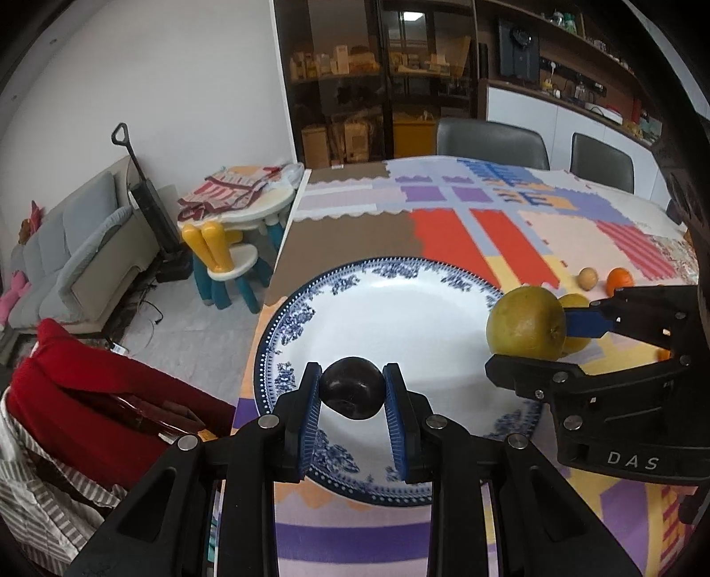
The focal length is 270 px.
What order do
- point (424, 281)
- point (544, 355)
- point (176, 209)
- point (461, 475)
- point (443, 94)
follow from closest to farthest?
1. point (461, 475)
2. point (544, 355)
3. point (424, 281)
4. point (443, 94)
5. point (176, 209)

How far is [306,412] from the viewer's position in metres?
0.08

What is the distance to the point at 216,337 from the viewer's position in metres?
1.17

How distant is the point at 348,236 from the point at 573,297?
0.26 meters

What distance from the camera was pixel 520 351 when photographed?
11.6cm

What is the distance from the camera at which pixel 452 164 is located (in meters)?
0.53

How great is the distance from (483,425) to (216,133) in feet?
5.55

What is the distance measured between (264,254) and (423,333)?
1288 millimetres

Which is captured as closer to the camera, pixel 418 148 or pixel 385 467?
pixel 385 467

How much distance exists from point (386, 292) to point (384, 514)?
0.590 feet

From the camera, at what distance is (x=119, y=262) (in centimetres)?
119.0

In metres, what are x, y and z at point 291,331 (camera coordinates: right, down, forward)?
(-0.048, 0.023, 0.212)

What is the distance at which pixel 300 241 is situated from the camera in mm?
328

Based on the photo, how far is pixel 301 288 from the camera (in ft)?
0.79

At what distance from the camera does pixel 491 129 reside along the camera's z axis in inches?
21.20

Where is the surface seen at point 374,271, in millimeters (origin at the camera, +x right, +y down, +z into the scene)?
(22, -29, 257)

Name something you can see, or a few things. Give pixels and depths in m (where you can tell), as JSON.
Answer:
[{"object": "red garment", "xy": [88, 385]}, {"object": "dark plum", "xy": [352, 387], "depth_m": 0.098}]
